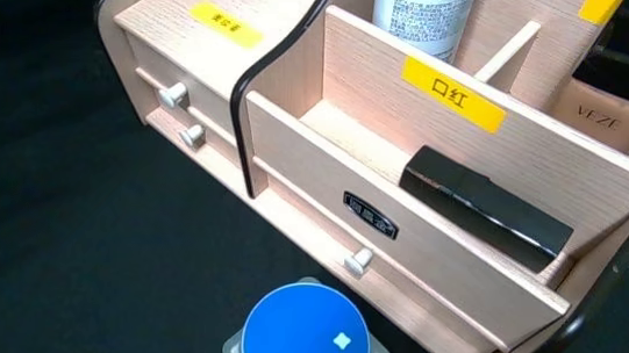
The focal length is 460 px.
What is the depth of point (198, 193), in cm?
29.9
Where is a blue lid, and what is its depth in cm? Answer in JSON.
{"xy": [305, 337], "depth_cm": 19.3}
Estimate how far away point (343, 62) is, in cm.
23.5
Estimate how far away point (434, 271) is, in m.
0.197
